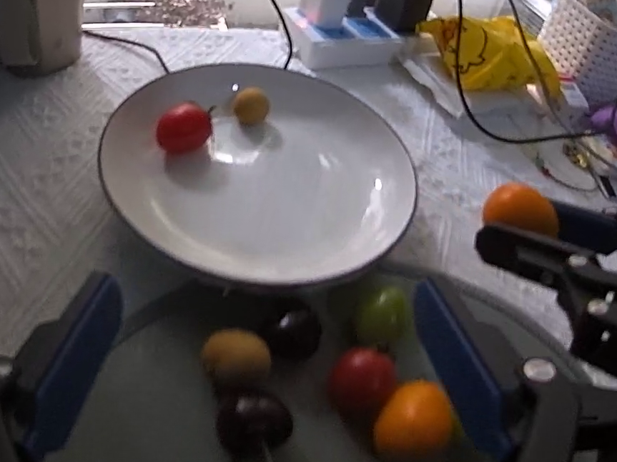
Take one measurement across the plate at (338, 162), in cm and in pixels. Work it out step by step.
Actual size ~ 17.3 cm
Edge pixels: (97, 159), (417, 192)
Size in pixels = sqrt((417 - 97)**2 + (192 - 159)**2) = 322 px
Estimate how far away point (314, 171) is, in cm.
26.8
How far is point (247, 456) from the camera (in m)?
0.15
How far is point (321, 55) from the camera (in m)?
0.36
